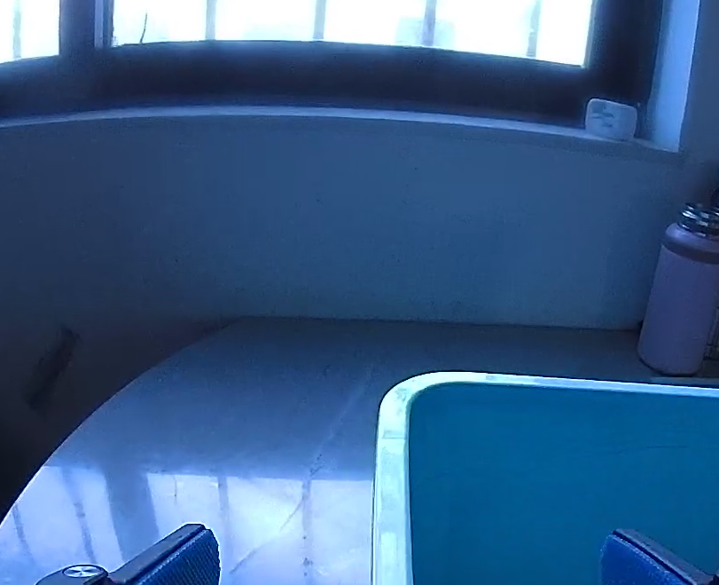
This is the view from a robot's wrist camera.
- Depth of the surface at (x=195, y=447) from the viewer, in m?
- ~0.529 m
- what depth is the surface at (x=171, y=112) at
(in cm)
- ~68.5 cm
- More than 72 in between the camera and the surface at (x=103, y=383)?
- no
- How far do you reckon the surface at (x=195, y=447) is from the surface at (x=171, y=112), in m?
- ~0.365 m
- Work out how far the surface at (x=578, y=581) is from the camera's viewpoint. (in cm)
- ~32.8 cm
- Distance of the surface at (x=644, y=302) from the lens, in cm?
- ~76.3 cm
